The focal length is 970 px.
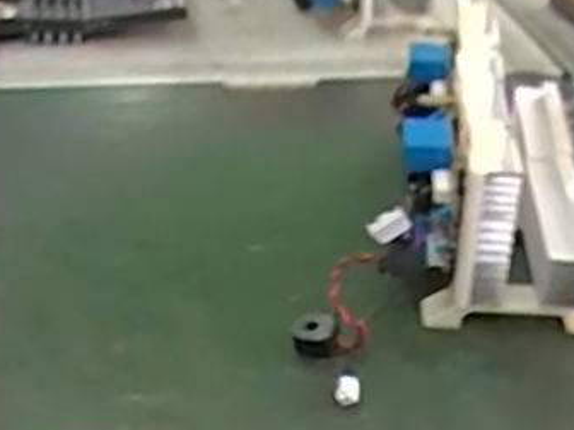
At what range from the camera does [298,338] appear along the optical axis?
0.56 metres

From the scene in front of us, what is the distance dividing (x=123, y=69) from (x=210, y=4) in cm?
16.2

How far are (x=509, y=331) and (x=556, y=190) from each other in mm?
119

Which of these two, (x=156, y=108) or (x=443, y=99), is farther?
(x=156, y=108)

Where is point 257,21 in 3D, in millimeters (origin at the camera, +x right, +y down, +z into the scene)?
(-31, -205, 1029)

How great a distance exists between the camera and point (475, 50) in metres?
0.64

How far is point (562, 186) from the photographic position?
640 millimetres

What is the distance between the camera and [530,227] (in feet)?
2.06

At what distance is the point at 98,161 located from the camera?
849 mm

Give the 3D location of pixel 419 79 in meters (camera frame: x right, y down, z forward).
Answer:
(0.092, -0.095, 0.669)

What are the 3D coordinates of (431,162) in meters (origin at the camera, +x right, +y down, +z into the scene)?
(0.086, -0.031, 0.568)

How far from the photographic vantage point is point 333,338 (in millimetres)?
562

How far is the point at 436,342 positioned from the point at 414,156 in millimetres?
116

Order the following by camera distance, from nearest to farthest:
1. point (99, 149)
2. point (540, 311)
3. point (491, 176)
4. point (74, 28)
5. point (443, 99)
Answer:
point (491, 176) → point (540, 311) → point (443, 99) → point (99, 149) → point (74, 28)

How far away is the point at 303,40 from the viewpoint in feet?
3.26

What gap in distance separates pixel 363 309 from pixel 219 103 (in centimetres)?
35.5

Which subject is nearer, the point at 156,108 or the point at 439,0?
the point at 156,108

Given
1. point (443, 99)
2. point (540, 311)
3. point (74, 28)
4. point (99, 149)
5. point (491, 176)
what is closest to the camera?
point (491, 176)

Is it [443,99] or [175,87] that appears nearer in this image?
[443,99]

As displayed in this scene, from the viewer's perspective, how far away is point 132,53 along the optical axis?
95.0 cm

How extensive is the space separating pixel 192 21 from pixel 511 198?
54.6cm

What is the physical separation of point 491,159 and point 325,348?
0.15 m

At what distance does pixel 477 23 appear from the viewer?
2.239ft
